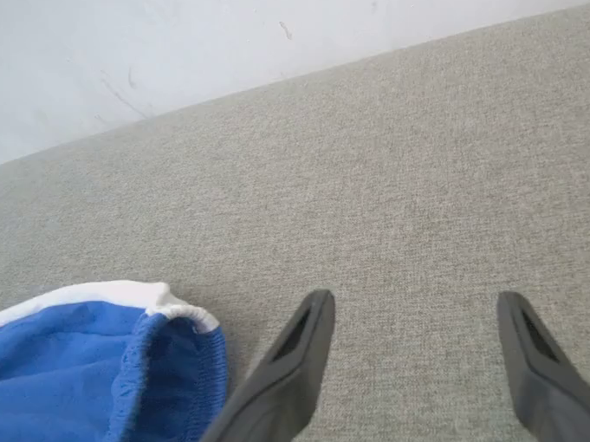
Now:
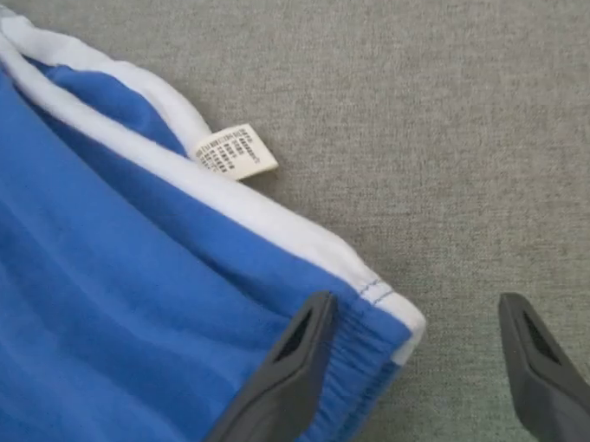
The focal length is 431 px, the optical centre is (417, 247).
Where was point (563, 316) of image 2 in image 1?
out of view
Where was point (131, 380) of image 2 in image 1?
hidden
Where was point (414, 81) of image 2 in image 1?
[500, 184]
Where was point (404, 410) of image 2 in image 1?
out of view
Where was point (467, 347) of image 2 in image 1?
hidden
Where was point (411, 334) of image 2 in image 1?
hidden
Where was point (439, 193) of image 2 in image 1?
[534, 263]
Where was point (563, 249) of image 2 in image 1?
out of view
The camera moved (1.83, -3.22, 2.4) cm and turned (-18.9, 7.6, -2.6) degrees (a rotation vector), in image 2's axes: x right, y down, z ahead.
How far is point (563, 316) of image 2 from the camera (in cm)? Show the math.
Match in image 1: out of view, so can't triangulate
Estimated depth ≈ 13.8 cm
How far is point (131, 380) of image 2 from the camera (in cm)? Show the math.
Match in image 1: hidden, so can't triangulate
Estimated depth ≈ 13.2 cm
